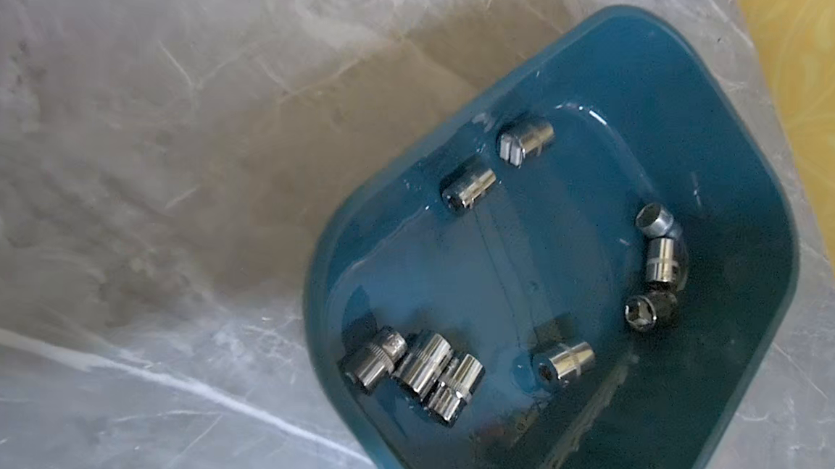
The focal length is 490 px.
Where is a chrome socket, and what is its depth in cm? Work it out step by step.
Location: (460, 378)
Edges: (435, 417), (475, 357)
Size in pixels = √((475 - 435)² + (417 - 357)²) = 72 px
Physical size ≈ 3.2 cm
Depth = focal length · physical size / size in pixels = 490 · 3.2 / 72 = 21.8 cm
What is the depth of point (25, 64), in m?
0.183
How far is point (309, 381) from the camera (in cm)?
20.1
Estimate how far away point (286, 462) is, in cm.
19.1
